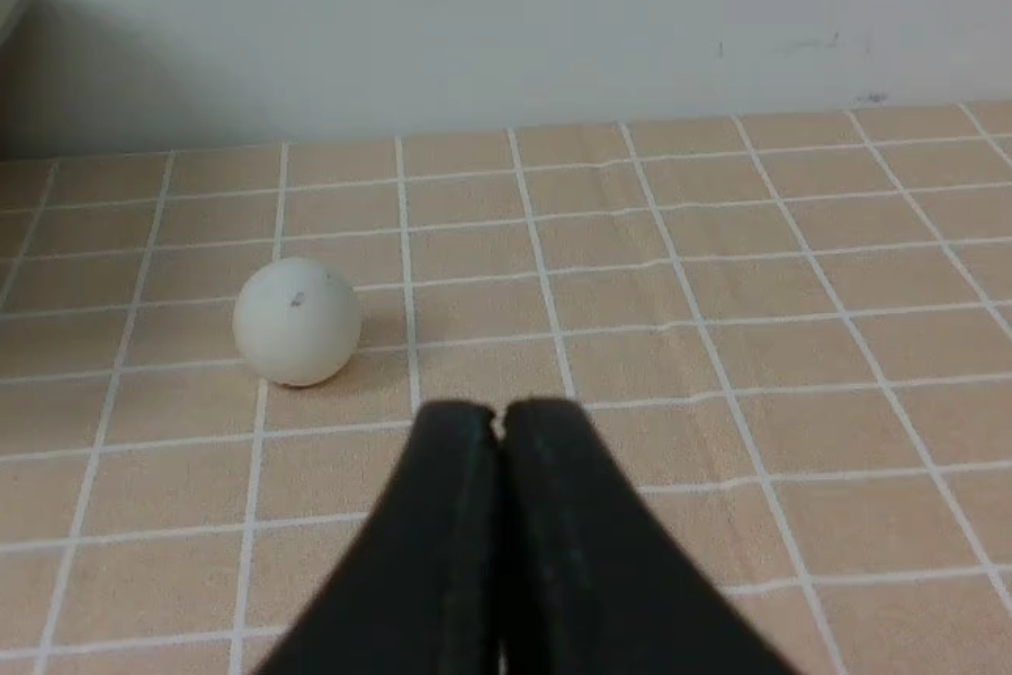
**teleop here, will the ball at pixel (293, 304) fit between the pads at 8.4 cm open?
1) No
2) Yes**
2

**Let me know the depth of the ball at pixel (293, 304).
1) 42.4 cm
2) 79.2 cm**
1

